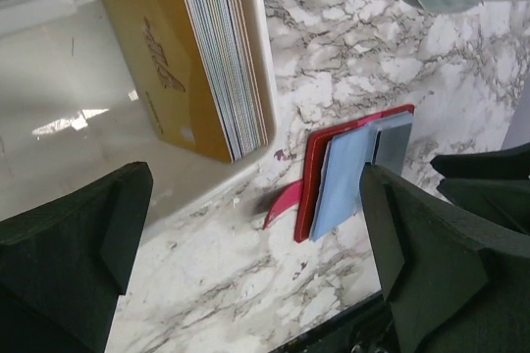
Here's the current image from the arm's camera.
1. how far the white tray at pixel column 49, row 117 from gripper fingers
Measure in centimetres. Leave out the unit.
9.5
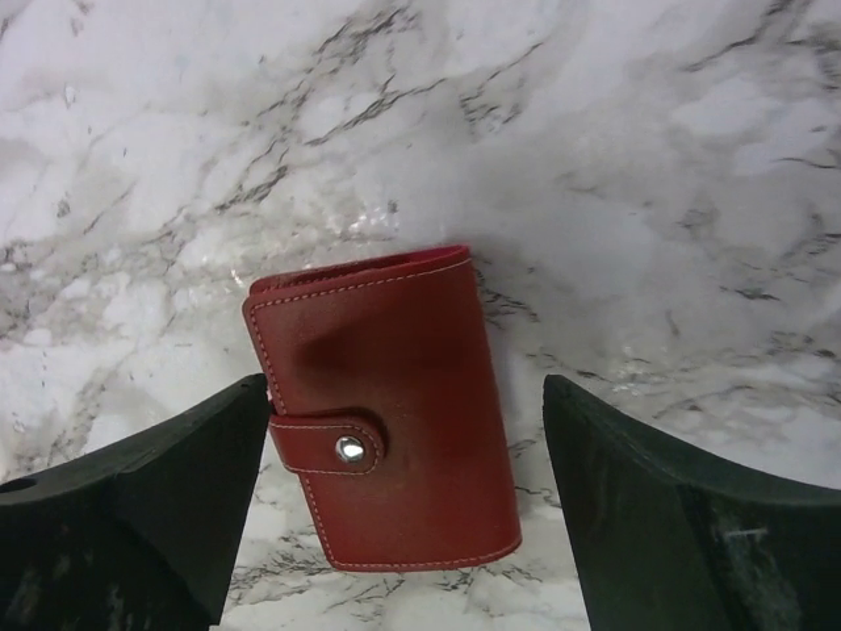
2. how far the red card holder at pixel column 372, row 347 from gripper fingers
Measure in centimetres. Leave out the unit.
1.7
